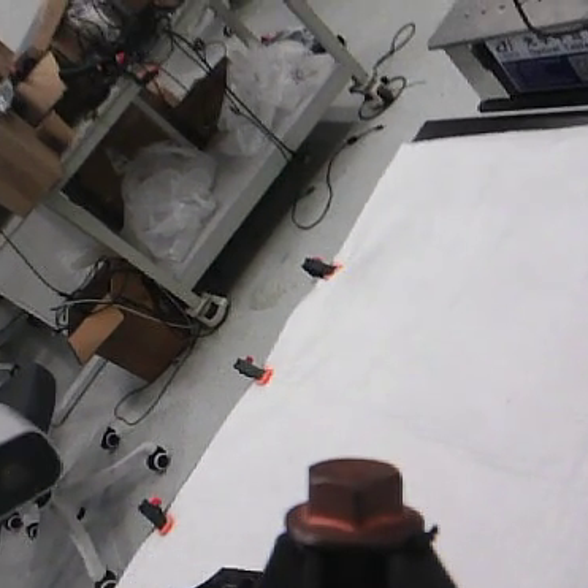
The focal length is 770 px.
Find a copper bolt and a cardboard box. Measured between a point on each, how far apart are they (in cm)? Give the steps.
Copper bolt: pixel (355, 507), depth: about 10.2 cm
Cardboard box: pixel (140, 344), depth: about 231.0 cm
Offset across the image: about 62.8 cm
Depth offset = 231.0 - 10.2 = 220.8 cm
Straight-line distance = sqrt(offset across the image^2 + depth offset^2) = sqrt(62.8^2 + 220.8^2) = 229.6 cm
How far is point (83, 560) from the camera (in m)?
2.14
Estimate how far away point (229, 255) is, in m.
2.56
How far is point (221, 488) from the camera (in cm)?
69.8
